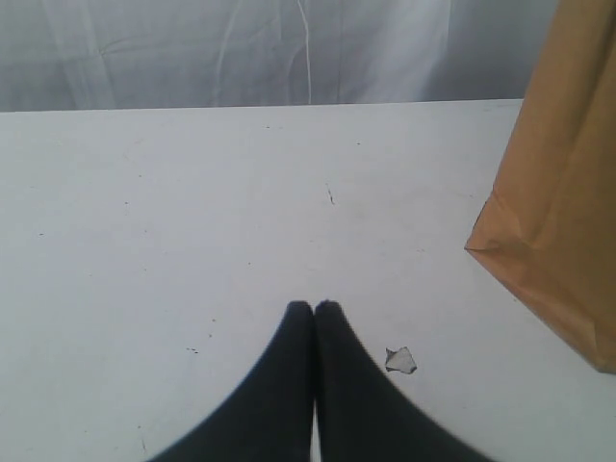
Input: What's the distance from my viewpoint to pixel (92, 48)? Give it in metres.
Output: Estimated at 0.703 metres.
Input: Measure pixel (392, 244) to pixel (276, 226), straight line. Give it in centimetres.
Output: Around 10.9 centimetres.
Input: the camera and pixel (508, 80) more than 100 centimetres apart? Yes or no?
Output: no
